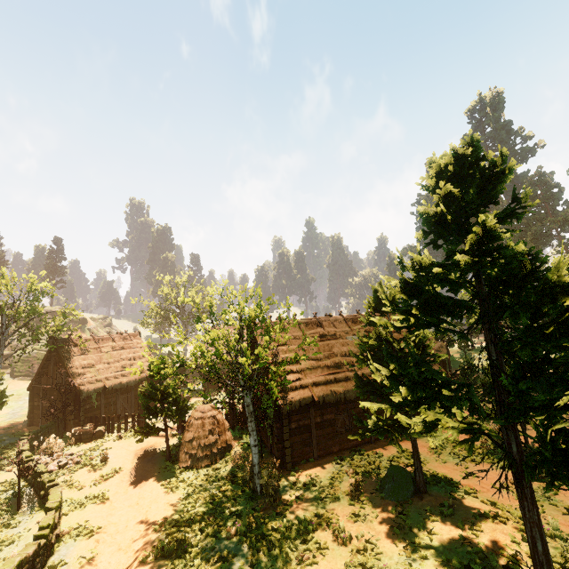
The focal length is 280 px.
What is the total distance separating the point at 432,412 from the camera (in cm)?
868

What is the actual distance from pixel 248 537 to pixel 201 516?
272 cm

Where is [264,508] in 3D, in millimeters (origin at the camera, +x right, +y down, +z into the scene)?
(-871, 9771, 12383)

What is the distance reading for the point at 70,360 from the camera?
989 inches

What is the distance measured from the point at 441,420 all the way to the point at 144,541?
12287 millimetres

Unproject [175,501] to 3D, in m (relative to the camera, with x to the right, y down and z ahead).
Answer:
(-5.21, 10.40, 13.62)

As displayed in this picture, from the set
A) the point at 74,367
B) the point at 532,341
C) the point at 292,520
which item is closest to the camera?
the point at 532,341

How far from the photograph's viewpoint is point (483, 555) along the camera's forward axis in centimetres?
837

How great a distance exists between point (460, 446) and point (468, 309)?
376 cm

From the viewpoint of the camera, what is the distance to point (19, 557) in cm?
934

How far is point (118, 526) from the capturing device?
41.1 feet

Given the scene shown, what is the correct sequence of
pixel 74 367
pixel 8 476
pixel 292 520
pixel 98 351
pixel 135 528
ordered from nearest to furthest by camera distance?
pixel 292 520
pixel 135 528
pixel 8 476
pixel 74 367
pixel 98 351

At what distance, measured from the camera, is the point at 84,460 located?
1848 centimetres

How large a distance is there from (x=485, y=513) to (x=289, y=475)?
27.8 feet

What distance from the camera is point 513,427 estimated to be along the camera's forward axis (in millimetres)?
6012

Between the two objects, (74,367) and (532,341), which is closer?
(532,341)

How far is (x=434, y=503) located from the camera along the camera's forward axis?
1102 cm

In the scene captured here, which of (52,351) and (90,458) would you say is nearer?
(90,458)

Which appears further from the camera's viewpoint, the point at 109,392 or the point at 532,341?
the point at 109,392

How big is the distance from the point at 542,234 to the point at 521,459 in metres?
66.2

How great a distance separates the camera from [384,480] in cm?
1268

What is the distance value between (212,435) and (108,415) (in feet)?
46.8

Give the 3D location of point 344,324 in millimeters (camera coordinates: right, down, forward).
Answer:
(4611, 3108, 21859)
